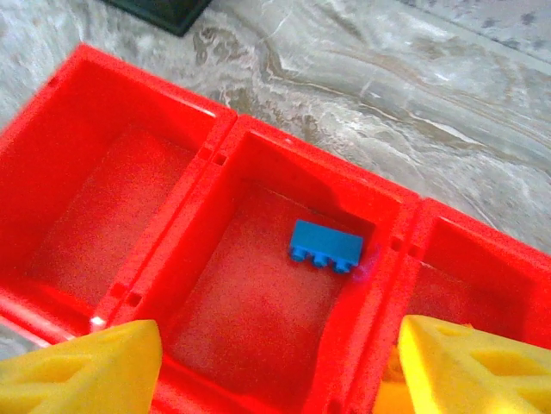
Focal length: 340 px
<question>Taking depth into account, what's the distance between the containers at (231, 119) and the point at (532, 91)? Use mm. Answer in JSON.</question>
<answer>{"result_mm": 297}</answer>
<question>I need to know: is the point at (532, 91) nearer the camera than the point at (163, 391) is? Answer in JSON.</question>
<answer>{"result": false}</answer>
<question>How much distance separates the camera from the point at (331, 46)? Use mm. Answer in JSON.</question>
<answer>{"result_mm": 326}</answer>
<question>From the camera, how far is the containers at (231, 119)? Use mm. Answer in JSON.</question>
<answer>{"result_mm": 206}</answer>
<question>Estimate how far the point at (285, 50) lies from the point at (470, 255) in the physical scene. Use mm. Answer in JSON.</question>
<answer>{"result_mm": 241}</answer>
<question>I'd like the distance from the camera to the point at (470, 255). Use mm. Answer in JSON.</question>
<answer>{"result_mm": 211}</answer>
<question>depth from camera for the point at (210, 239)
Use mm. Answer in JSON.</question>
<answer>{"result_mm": 232}</answer>
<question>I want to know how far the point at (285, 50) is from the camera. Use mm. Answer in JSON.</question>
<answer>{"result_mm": 322}</answer>
